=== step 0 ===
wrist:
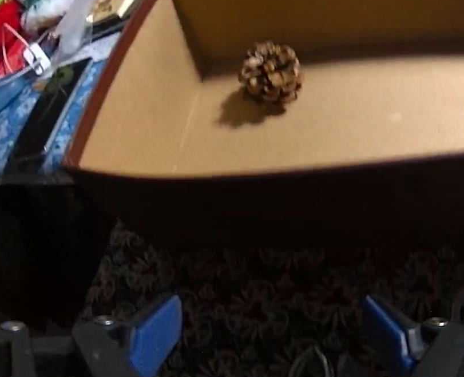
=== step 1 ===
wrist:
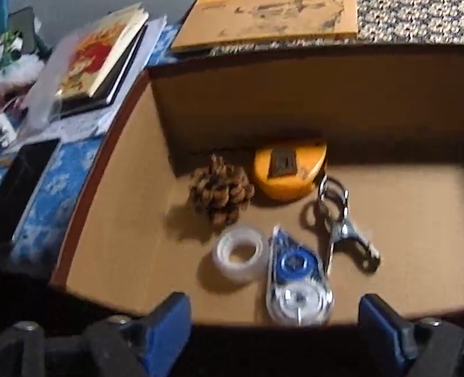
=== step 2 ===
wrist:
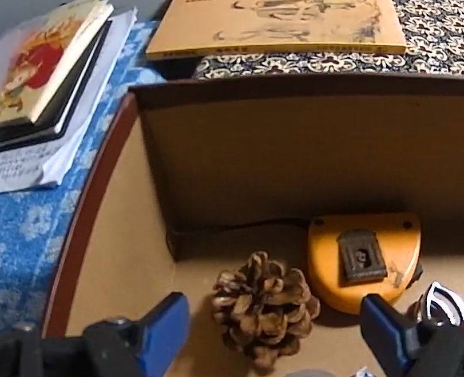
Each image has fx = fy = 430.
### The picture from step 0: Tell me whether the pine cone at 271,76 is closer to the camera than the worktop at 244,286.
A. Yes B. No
B.

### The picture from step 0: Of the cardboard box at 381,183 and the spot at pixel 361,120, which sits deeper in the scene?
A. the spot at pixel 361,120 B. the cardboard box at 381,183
A.

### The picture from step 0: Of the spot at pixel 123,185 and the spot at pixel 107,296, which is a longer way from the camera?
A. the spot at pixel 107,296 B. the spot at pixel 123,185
A.

